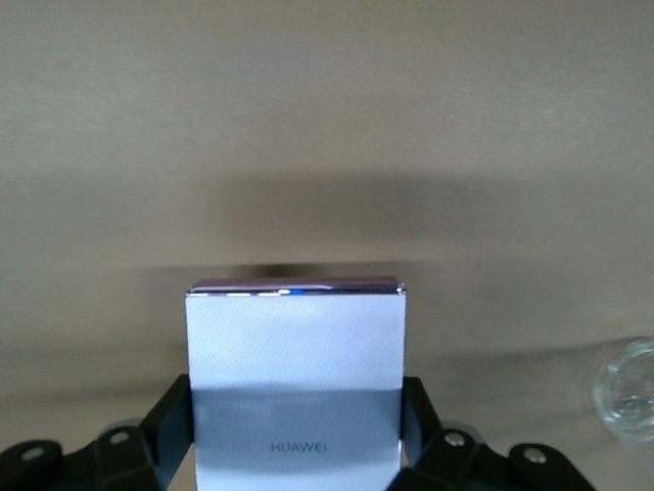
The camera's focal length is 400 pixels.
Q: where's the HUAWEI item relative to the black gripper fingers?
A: between the two fingers
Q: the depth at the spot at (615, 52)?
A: 18.1 cm
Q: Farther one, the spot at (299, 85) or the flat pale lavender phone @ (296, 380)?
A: The spot at (299, 85)
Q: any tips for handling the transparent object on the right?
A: Grip it gently and go slow, since it may be breakable and slippery.
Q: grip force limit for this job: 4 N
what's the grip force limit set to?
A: 4 N
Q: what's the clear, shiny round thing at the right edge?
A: looks like a clear glass or cup
